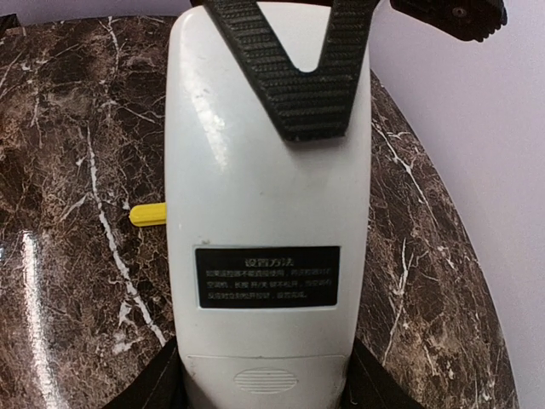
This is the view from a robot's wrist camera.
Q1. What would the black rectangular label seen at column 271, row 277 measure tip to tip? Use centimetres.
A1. about 3.6 cm

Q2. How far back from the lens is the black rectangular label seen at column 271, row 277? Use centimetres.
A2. about 7.1 cm

